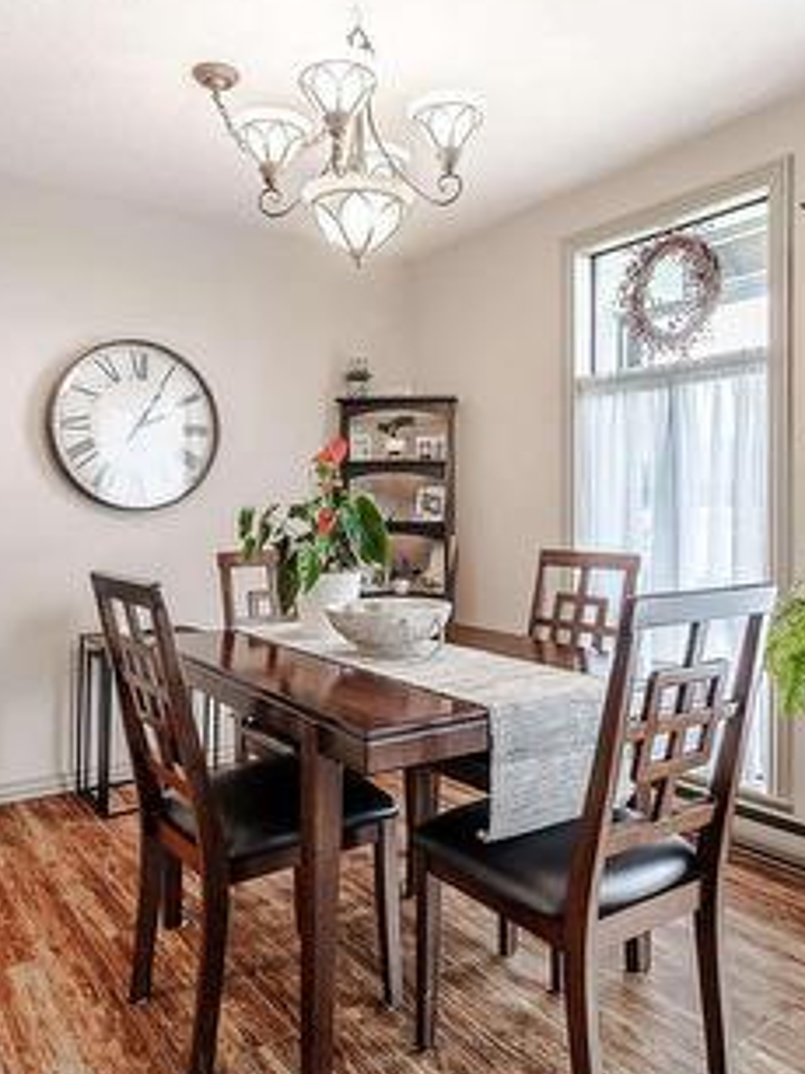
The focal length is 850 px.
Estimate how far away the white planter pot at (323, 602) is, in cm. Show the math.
Opposite edges: (328, 572), (328, 637)
Physical size ≈ 18.1 cm
Size in pixels = 637 − 572 = 65 px
Distance from the camera = focal length × physical size / size in pixels = 850 × 18.1 / 65 = 236.7 cm
